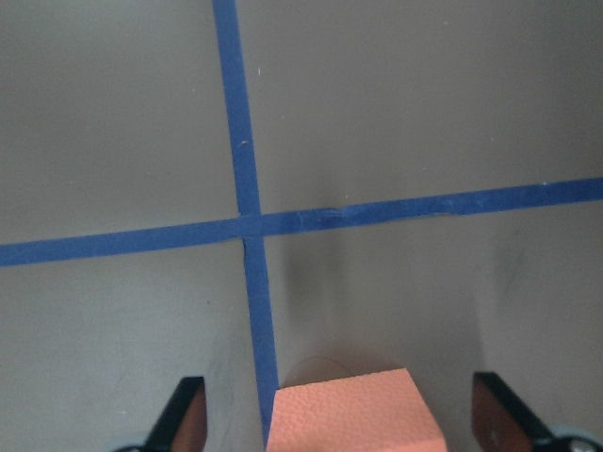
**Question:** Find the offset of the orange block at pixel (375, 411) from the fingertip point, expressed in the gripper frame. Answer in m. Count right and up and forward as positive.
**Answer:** [0.015, -0.010, 0.000]

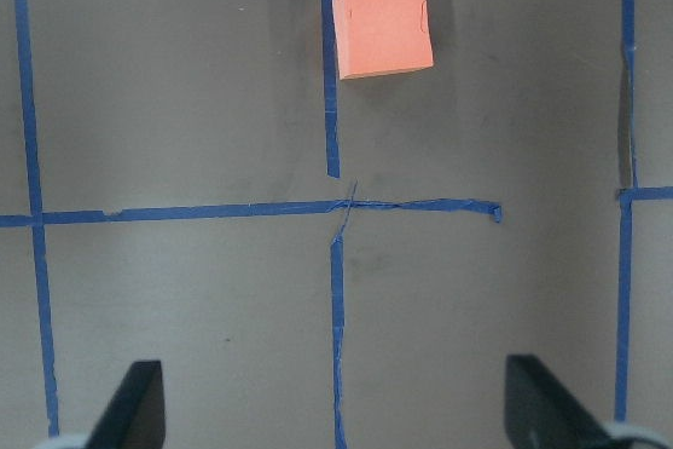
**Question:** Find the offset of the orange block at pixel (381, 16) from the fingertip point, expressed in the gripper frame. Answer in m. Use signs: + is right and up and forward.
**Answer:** [0.050, 0.139, 0.246]

